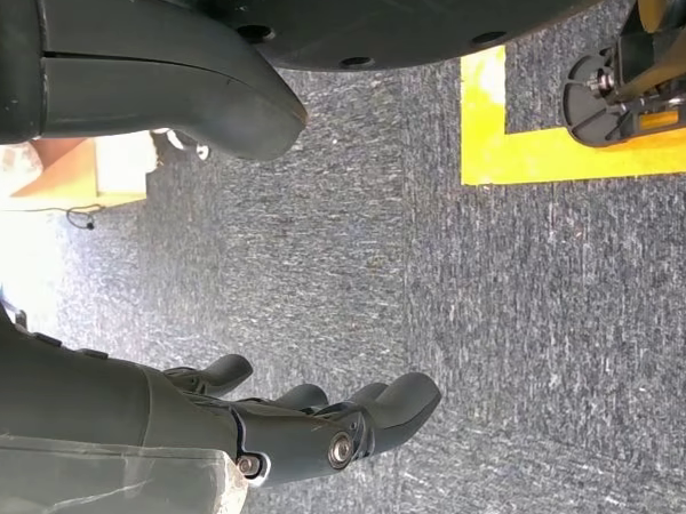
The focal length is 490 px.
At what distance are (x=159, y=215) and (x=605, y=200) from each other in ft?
4.060

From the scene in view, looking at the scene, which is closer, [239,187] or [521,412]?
[521,412]

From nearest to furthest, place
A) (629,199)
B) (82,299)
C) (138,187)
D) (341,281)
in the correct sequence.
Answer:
1. (629,199)
2. (341,281)
3. (138,187)
4. (82,299)

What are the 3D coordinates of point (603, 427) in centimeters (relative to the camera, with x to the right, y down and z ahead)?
(31.5, 20.9, 62.2)

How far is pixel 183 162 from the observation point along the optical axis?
1342 millimetres

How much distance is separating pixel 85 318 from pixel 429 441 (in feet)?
6.034

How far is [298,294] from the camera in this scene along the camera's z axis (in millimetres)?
1021

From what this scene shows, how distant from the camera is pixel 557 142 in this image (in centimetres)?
63.9

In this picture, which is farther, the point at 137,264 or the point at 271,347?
the point at 137,264

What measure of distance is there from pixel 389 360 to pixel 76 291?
1.861m

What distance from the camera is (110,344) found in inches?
74.29

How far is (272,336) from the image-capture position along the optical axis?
1097 millimetres

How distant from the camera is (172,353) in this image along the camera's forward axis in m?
1.485

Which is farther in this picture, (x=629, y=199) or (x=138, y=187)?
(x=138, y=187)

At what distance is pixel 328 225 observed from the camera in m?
0.944

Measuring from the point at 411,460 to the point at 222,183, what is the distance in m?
0.765

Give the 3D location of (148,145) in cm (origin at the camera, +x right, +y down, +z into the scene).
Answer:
(-59.1, -33.8, 144.7)

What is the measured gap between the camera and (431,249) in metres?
0.782

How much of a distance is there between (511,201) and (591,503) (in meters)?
0.396

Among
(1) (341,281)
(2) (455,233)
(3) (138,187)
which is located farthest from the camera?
(3) (138,187)

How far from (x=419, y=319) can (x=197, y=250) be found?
0.737m

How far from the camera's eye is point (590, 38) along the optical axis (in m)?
0.603

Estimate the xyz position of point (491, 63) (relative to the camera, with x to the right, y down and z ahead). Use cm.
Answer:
(19.9, -26.3, 69.1)
